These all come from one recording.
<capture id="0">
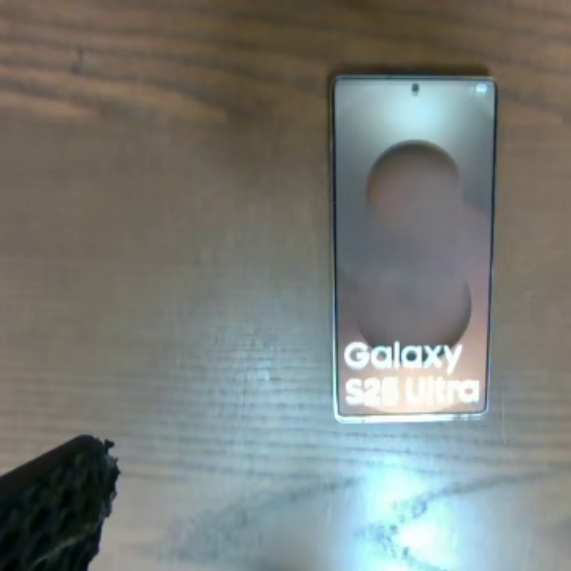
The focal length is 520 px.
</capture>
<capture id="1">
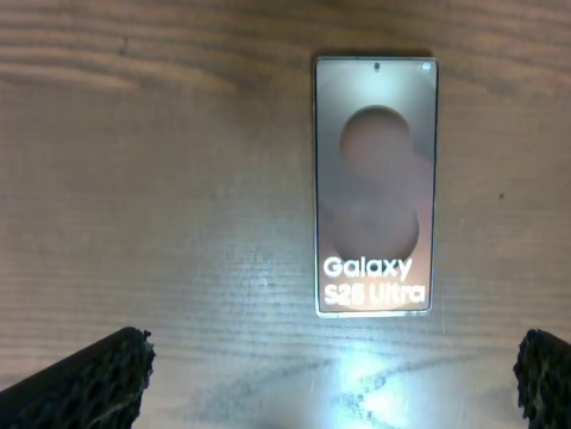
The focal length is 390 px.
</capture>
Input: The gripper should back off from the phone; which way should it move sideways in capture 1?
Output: left
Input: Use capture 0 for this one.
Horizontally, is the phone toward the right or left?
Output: right
